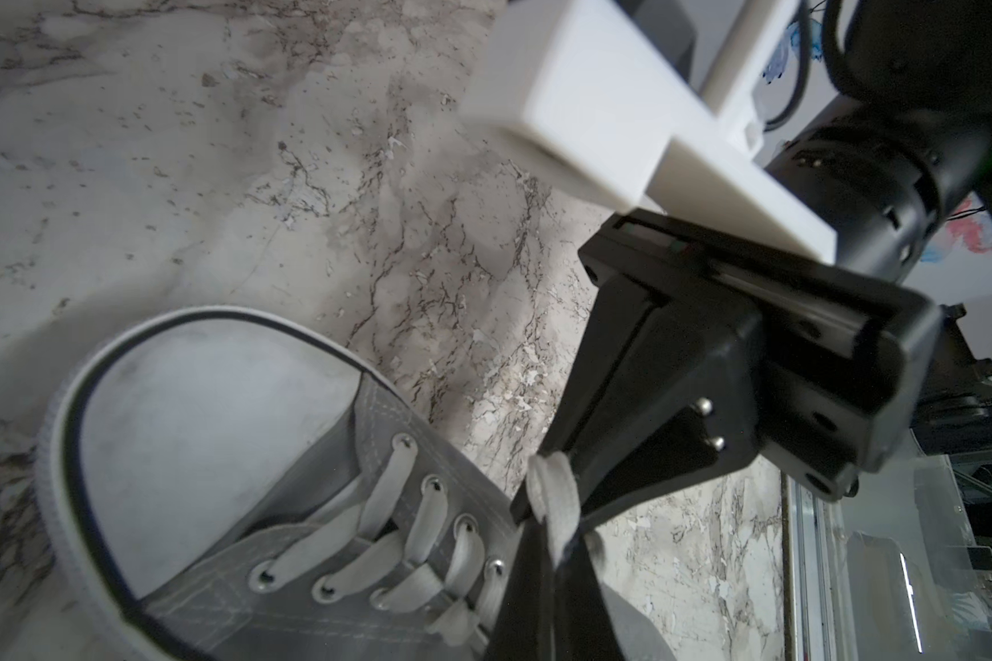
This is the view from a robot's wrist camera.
For this frame, decide whether the end effector is aligned with the sneaker to within 4cm.
No

remaining end effector advance to the sneaker, in cm? Reply in plain English.
It's 0.7cm.

